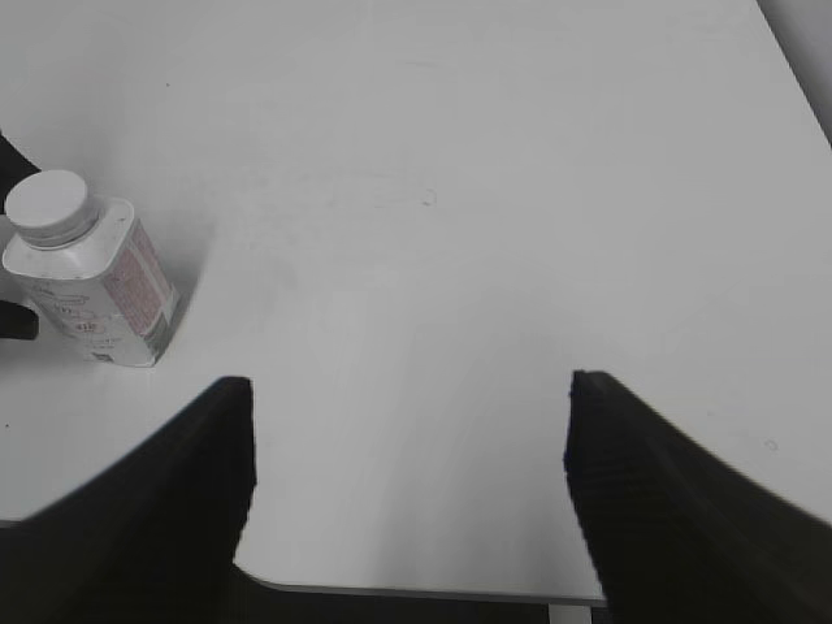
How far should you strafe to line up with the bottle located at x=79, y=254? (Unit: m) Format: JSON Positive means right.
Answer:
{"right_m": -0.165}
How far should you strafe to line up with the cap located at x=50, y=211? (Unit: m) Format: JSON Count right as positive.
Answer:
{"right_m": -0.171}
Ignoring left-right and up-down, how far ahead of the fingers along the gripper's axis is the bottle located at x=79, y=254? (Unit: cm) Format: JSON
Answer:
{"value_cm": 20.9}
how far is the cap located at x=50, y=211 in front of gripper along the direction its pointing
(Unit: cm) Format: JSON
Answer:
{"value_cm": 20.3}
